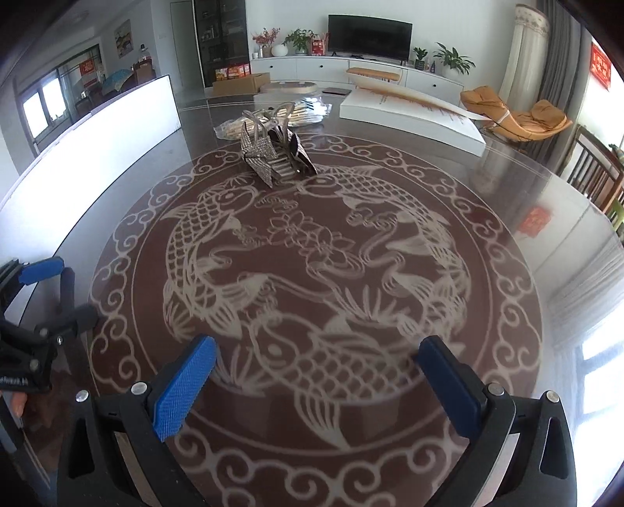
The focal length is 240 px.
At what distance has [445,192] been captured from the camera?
0.619 ft

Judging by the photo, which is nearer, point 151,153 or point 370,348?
point 370,348

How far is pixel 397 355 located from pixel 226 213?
0.15 meters

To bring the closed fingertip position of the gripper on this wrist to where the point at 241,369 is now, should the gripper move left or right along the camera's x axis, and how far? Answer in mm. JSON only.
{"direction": "left", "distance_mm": 37}

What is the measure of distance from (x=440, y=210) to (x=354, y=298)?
0.11 metres

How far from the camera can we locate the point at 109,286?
13.2cm

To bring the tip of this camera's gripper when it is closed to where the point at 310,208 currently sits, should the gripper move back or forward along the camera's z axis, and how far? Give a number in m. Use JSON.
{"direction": "forward", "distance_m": 0.042}

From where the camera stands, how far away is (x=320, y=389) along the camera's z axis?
0.10m

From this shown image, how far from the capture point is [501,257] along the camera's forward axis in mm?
146

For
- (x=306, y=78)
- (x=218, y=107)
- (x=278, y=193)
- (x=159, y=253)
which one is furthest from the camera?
(x=306, y=78)

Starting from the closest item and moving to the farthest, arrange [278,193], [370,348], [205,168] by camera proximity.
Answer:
[370,348]
[278,193]
[205,168]

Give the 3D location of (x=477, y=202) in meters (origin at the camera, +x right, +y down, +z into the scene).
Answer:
(0.153, -0.061, 0.184)

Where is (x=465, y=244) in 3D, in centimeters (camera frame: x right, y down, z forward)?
(11.2, -1.7, 15.3)

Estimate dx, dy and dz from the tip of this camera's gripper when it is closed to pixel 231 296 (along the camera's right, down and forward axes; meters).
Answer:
(-0.049, -0.020, 0.000)

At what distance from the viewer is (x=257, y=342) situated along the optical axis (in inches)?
4.53

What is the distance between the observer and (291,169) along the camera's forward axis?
189 millimetres

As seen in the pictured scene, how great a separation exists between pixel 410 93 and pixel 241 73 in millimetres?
2901

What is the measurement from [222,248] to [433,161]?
228 millimetres

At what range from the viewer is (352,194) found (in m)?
0.18

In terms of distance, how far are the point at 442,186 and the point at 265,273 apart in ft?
0.58

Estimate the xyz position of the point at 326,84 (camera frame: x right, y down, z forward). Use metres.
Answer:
(0.119, -2.037, 2.110)

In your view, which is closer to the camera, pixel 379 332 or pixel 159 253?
pixel 379 332

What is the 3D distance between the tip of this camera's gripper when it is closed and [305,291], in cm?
2.4

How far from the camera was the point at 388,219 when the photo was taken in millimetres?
165

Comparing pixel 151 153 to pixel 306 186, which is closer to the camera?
pixel 306 186

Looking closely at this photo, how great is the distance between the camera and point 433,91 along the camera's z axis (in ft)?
5.77

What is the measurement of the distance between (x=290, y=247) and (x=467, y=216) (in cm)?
14.9
